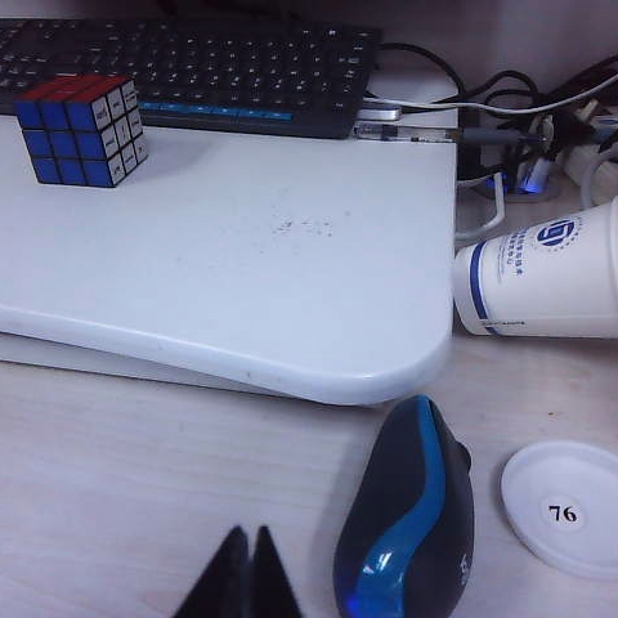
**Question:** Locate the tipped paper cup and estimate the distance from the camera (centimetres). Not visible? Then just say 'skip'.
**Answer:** (559, 271), 29.4 centimetres

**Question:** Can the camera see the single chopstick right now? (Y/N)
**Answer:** N

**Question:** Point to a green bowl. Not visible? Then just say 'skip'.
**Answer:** skip

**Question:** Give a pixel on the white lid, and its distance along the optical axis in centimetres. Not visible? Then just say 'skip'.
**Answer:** (585, 506), 26.0 centimetres

